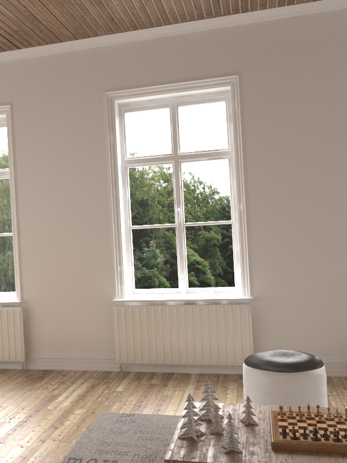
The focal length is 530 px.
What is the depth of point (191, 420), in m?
2.513
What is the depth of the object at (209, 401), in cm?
278.7
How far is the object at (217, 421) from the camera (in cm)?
260.4
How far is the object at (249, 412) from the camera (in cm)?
269.8
